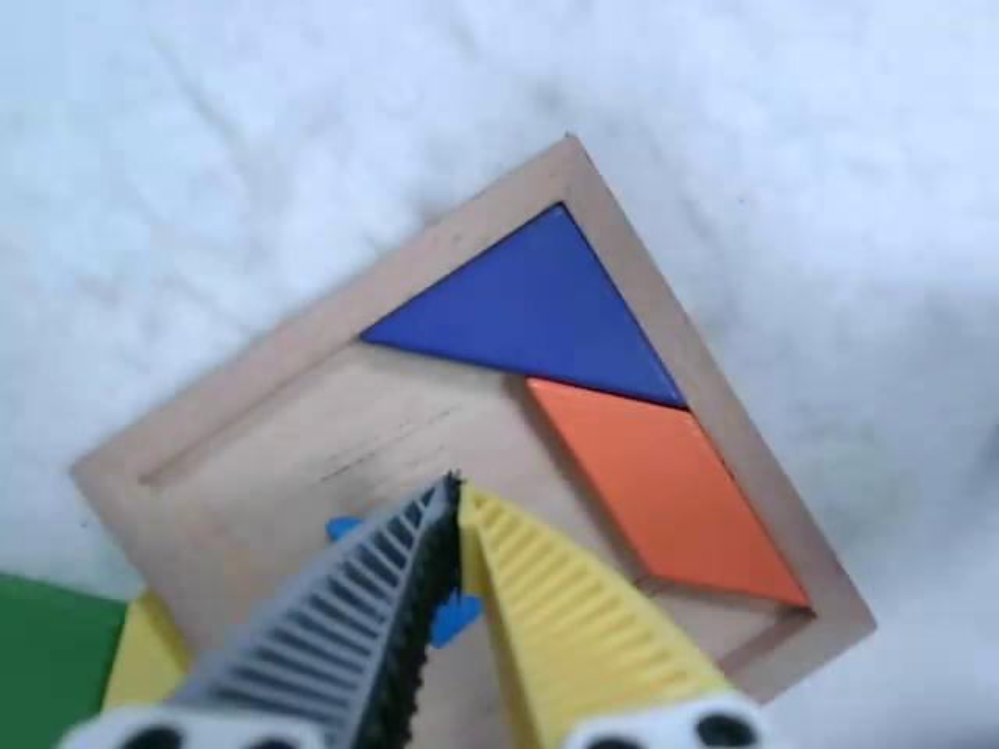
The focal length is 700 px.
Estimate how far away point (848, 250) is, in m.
0.151
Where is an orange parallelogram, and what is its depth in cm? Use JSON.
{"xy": [665, 493], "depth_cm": 14.3}
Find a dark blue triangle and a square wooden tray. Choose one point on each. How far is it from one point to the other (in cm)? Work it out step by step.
Dark blue triangle: at (522, 305), depth ≈ 13.9 cm
Square wooden tray: at (281, 454), depth ≈ 14.6 cm
Offset across the image ≈ 5.8 cm
Depth offset = 14.6 − 13.9 = 0.7 cm
Straight-line distance = √(offset across the image² + depth offset²) = √(5.8² + 0.7²) = 5.8 cm
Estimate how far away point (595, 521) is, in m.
0.150
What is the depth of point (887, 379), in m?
0.154
